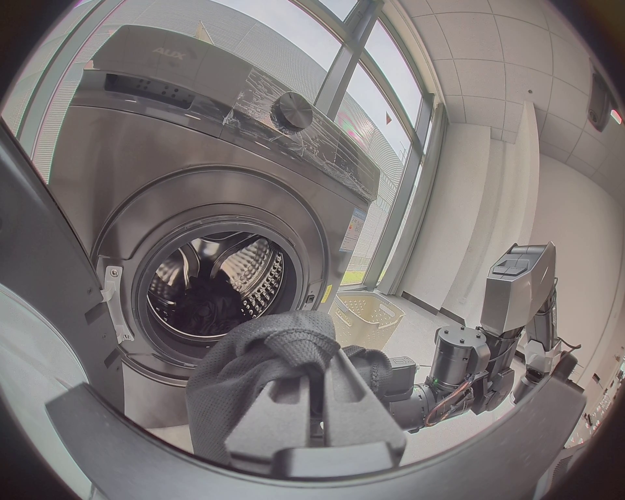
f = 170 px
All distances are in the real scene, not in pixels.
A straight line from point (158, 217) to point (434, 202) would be 2.583 meters long.
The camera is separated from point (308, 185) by 0.275 meters.
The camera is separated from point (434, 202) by 1.907 meters.
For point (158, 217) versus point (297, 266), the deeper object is point (297, 266).
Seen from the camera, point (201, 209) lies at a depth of 0.194 meters.
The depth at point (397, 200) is 1.852 meters.
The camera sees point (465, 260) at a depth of 1.797 meters.
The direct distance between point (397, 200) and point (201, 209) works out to 2.098 meters.
